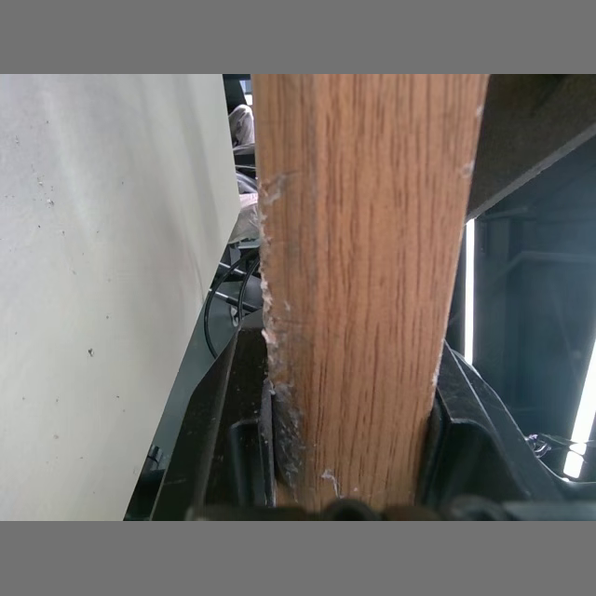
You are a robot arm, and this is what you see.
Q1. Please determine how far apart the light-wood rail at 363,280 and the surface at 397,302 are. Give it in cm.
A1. 0.6

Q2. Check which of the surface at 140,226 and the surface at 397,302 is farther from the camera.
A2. surface at 140,226

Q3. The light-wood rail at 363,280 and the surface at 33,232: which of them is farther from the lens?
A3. surface at 33,232

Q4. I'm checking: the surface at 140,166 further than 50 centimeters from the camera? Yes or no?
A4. No.

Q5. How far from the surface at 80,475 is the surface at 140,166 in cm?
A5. 20.5

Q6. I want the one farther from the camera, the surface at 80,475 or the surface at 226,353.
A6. surface at 80,475

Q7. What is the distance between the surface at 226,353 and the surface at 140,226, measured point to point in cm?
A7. 22.4

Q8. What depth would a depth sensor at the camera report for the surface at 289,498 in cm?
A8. 6.9

